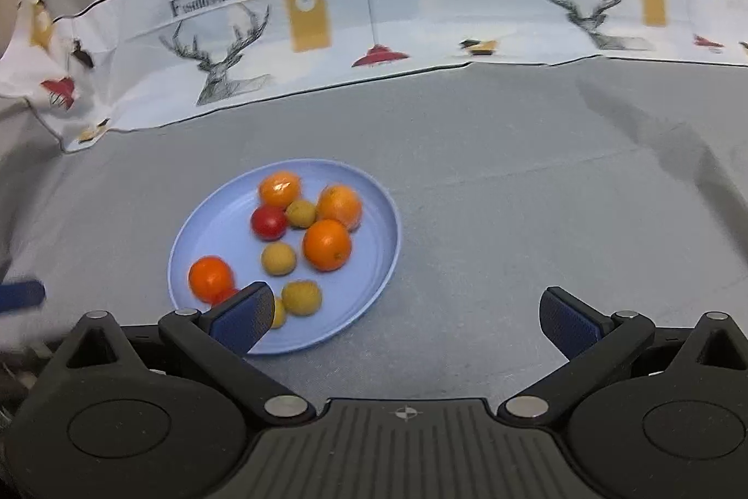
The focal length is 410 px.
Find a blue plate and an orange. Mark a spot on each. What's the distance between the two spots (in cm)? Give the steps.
Blue plate: pixel (218, 226), depth ≈ 34.9 cm
Orange: pixel (327, 241), depth ≈ 29.9 cm
Offset across the image ≈ 11.6 cm
Depth offset = 34.9 - 29.9 = 5.0 cm
Distance = sqrt(offset across the image^2 + depth offset^2) = sqrt(11.6^2 + 5.0^2) = 12.6 cm
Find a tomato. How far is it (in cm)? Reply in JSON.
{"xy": [267, 221], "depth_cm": 33.0}
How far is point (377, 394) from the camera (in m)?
0.240
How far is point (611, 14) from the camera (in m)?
0.612
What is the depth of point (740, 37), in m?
0.613
